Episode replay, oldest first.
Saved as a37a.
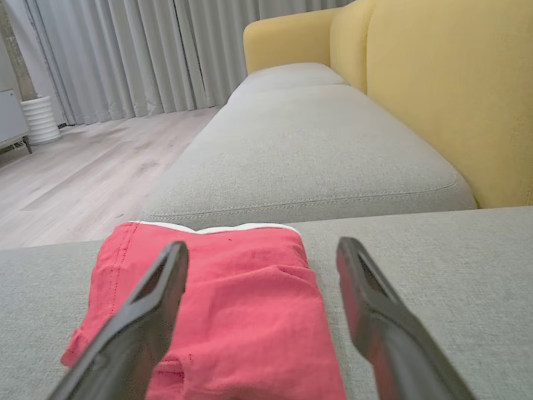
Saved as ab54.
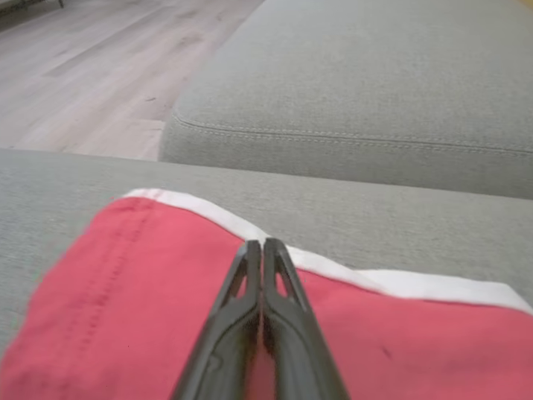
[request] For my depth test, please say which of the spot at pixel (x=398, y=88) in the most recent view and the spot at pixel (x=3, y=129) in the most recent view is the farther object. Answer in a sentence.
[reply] The spot at pixel (x=3, y=129) in the most recent view is deeper.
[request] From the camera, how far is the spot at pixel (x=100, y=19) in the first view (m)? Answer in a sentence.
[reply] The spot at pixel (x=100, y=19) in the first view sits about 3.36 metres away.
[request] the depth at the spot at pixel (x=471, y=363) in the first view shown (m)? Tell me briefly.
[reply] Depth: 0.21 metres.
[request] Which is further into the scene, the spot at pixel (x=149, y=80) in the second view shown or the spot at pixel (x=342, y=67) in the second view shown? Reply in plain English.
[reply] Looks like the spot at pixel (x=149, y=80) in the second view shown.
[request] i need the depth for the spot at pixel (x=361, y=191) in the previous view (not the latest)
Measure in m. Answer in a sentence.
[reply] The spot at pixel (x=361, y=191) in the previous view (not the latest) sits about 0.56 metres away.
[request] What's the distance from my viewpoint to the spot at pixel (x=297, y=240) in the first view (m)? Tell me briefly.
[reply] 0.29 metres.
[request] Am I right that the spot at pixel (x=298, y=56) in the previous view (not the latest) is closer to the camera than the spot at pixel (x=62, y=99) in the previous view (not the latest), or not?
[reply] yes
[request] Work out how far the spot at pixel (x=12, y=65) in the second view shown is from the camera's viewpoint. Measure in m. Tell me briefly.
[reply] Estimated at 1.62 metres.
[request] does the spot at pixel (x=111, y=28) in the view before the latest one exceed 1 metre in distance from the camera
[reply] yes
